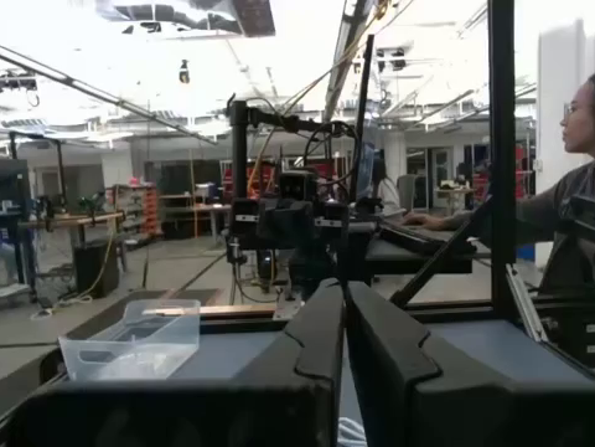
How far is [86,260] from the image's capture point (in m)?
3.866

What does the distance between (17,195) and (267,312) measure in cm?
429.2

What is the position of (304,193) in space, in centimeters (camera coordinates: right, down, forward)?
(1.1, -4.6, 61.1)

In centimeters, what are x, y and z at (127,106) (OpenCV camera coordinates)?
(-194.2, -133.5, 462.7)

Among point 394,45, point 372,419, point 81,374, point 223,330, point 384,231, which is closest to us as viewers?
point 372,419

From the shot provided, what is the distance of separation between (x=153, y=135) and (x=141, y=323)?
4.548 m

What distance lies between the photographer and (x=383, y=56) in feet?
14.784

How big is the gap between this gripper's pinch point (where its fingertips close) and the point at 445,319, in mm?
678

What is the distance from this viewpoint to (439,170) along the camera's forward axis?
4564mm

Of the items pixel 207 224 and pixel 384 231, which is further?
pixel 207 224

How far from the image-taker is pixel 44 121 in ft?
15.336

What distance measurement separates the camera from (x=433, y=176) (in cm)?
457.1

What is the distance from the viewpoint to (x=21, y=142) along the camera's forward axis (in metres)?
4.704

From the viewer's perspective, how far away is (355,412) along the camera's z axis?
1.495 ft

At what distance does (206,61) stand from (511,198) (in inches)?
175.50

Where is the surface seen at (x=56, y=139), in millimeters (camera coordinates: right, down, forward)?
(-2792, -968, 4705)

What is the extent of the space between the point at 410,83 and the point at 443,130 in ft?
2.158

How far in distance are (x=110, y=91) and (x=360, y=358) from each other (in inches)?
203.34

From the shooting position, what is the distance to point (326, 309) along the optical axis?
8.5 cm

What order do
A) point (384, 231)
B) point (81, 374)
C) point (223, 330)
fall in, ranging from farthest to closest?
point (384, 231), point (223, 330), point (81, 374)

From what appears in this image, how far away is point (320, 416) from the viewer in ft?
0.117

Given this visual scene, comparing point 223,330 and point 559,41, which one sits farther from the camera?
point 559,41

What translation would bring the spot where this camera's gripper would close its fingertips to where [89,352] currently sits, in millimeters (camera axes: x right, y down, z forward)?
(-308, 163, 465)

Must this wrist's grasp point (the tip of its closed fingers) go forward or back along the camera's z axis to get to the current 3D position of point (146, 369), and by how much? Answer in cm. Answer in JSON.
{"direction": "forward", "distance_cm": 48.0}

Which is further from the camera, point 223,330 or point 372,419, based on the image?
point 223,330

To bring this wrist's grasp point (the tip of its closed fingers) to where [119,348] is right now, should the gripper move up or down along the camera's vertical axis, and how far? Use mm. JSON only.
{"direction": "down", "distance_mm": 159}

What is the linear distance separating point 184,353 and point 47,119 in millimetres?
5039
